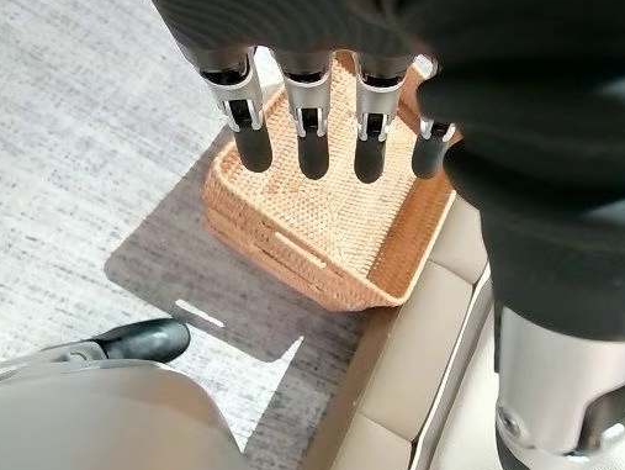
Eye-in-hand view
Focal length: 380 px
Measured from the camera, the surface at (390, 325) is 46.4 cm away.
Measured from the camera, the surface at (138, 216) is 57.6 cm away.
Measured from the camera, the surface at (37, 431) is 17.1 cm away.
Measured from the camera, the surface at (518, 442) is 7.4 cm away.
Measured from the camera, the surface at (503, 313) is 6.6 cm away.
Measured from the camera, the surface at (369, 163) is 17.6 cm away.
